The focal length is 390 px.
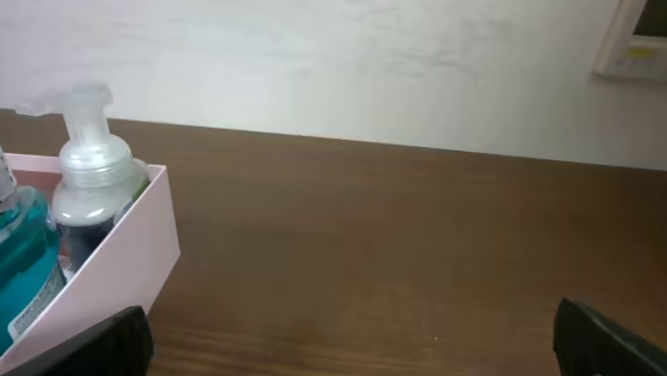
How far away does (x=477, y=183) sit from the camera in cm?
52.6

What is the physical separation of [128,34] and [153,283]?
42.2 cm

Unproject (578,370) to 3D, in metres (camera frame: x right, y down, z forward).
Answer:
(0.053, 0.039, 0.083)

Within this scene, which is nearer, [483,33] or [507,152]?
[483,33]

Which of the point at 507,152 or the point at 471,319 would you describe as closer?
the point at 471,319

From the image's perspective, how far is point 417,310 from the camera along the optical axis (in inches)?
12.81

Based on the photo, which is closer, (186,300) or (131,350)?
(131,350)

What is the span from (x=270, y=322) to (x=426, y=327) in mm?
124

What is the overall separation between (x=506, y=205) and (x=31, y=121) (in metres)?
0.713

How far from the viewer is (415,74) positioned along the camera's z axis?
1.843 ft

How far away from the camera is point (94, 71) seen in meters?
0.597

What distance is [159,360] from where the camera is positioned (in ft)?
0.889

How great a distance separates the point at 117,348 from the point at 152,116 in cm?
61.6

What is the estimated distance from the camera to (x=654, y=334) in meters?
0.318

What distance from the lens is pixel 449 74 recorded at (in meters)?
0.558

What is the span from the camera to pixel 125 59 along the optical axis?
585 mm

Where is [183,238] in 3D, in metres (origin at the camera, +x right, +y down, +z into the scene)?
(-0.148, 0.050, 0.389)

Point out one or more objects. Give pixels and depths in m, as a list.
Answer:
- pump bottle (88, 175): 0.248 m
- wall thermostat (666, 23): 0.493 m
